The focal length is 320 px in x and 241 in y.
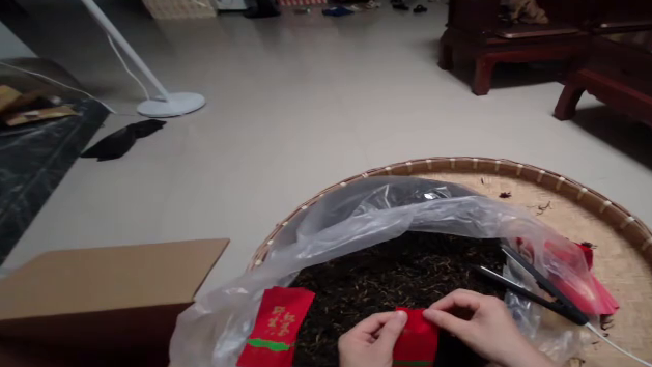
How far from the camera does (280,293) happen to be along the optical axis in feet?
1.509

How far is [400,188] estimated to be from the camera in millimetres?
531

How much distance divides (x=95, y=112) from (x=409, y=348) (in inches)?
90.32

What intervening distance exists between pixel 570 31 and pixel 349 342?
2.285 meters

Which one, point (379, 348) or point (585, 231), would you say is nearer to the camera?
point (379, 348)

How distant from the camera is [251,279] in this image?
479 millimetres

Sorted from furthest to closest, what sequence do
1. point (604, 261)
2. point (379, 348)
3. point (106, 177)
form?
point (106, 177), point (604, 261), point (379, 348)

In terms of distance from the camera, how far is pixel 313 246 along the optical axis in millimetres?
419

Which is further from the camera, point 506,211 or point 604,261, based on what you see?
point 604,261

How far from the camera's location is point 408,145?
158.1 cm

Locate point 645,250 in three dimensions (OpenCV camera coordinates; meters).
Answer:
(0.533, 0.152, 0.417)

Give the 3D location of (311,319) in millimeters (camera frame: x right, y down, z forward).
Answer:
(-17, 231, 427)

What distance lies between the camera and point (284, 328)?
1.397 feet

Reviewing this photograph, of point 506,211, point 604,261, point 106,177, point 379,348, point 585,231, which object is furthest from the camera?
point 106,177

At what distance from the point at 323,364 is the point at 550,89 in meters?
2.204

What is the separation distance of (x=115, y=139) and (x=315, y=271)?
177.5cm

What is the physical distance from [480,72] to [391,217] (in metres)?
1.778

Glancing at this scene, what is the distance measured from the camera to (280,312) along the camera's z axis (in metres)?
0.441

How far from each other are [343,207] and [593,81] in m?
1.547

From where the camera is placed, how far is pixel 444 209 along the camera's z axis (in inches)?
17.63

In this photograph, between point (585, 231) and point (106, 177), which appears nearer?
point (585, 231)

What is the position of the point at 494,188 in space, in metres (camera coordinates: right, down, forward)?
(0.369, 0.015, 0.652)

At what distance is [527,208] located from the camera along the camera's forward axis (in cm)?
59.1
